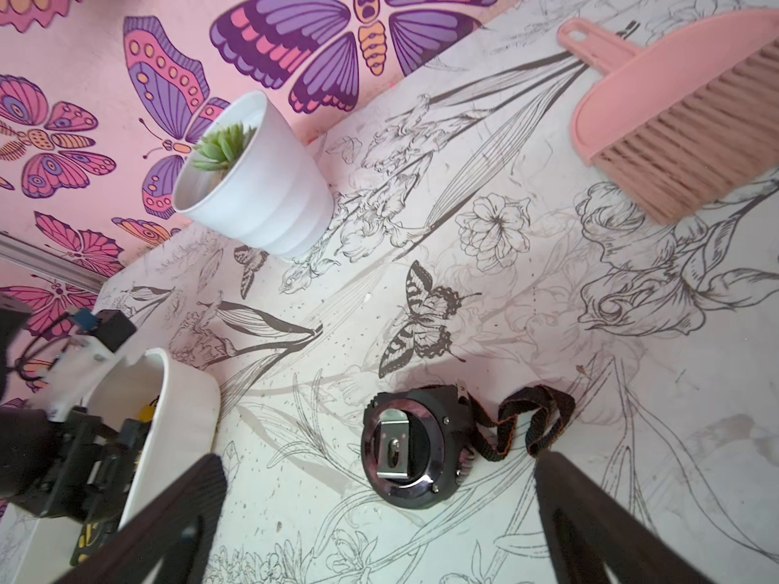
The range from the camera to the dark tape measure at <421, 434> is 18 cm.
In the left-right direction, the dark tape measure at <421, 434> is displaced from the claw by 2 cm right.
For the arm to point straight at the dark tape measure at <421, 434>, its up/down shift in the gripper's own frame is 6 cm down.
